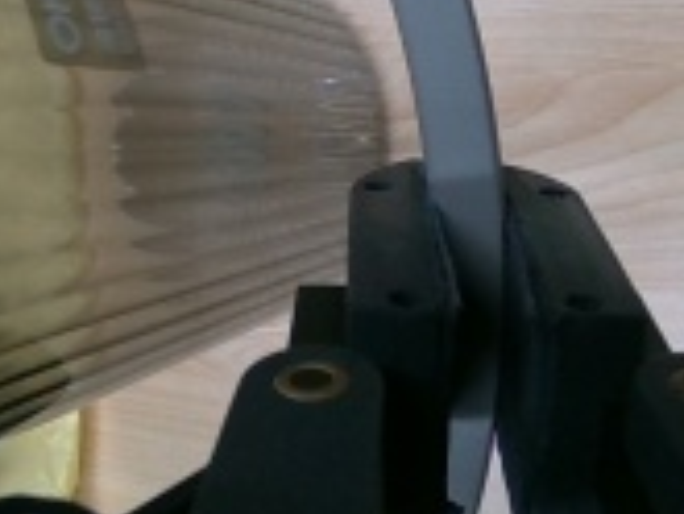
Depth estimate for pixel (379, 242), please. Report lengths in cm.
~8.9 centimeters
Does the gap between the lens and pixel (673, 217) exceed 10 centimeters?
Yes
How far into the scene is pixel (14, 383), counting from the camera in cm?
~24.4 centimeters
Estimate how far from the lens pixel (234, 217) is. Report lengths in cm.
~30.2 centimeters
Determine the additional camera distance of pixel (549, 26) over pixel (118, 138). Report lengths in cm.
~9.9 centimeters
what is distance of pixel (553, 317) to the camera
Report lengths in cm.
~7.5 centimeters
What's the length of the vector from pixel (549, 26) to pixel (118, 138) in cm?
~18.6 centimeters
